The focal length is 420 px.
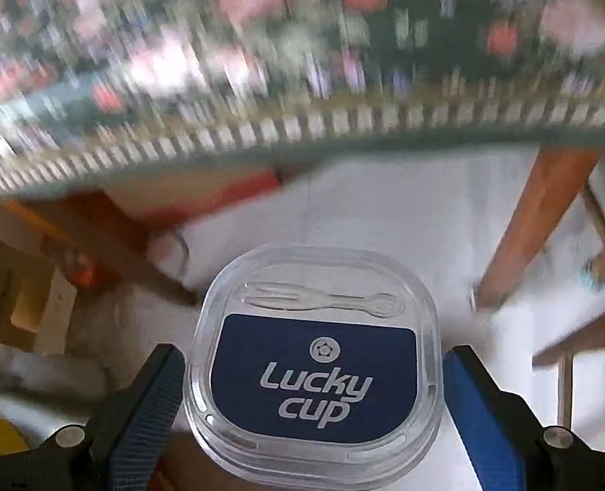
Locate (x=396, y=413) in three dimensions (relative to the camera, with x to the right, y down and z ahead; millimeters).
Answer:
(26, 47, 108)

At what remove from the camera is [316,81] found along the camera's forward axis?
0.243 metres

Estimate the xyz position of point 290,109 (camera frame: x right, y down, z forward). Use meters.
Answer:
(-0.008, -0.091, 0.270)

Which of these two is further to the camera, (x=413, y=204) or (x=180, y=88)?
(x=413, y=204)

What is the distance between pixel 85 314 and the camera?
3.393 feet

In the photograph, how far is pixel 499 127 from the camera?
26.2cm

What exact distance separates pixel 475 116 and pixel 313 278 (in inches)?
7.60

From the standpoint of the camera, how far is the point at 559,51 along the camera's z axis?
0.622ft

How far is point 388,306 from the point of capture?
12.5cm

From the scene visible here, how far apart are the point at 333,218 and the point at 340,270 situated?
0.867 metres

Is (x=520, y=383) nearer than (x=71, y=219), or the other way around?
(x=71, y=219)

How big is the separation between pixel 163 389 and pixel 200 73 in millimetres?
205

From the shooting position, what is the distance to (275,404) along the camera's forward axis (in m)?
0.110

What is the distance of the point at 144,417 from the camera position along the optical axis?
86 millimetres

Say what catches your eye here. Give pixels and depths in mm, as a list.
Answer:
- dark floral cloth (295, 22): 222 mm

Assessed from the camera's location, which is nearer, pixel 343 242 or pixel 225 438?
pixel 225 438

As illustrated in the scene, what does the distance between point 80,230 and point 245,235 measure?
1.543 ft

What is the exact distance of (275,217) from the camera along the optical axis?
3.382ft
